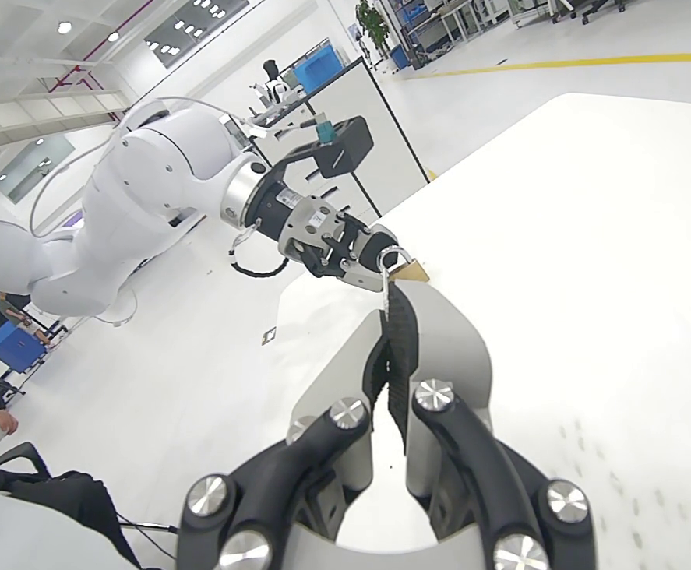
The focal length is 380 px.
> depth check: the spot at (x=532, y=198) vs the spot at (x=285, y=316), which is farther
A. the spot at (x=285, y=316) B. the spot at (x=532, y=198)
A
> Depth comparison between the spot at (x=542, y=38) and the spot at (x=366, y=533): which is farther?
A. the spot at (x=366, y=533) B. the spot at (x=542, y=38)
B
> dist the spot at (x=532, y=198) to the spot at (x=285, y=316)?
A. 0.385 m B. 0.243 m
A
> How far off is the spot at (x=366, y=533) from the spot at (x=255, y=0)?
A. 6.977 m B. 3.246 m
A
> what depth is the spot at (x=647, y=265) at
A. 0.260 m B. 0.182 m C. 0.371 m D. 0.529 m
A
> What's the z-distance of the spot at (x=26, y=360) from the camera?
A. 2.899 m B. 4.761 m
B
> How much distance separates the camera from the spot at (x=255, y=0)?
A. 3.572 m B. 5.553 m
B
